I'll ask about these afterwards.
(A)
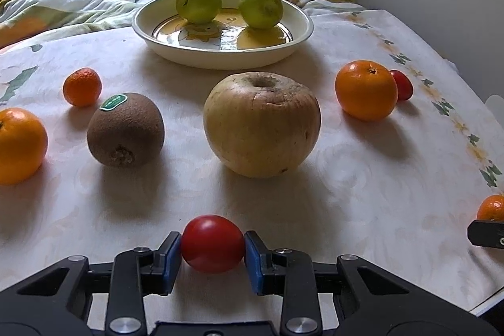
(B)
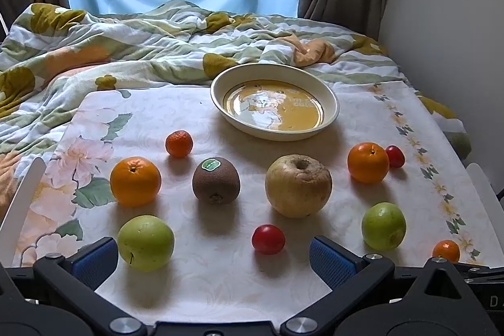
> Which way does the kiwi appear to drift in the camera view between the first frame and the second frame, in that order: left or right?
right
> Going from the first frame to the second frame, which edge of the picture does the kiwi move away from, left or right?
left
